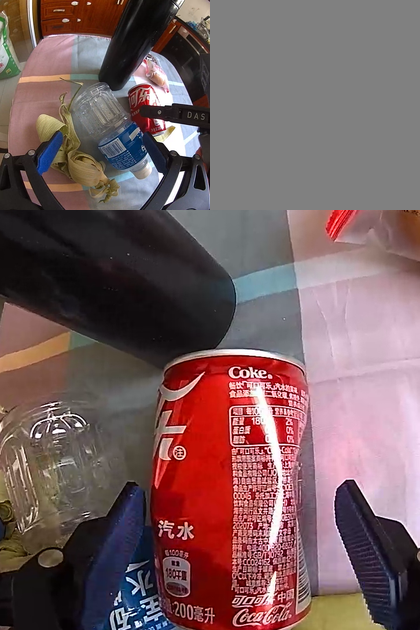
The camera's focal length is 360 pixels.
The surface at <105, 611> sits 7.8 centimetres from the camera.
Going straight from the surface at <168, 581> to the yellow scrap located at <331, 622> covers 7.2 centimetres.
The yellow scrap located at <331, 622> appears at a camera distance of 12.4 centimetres.
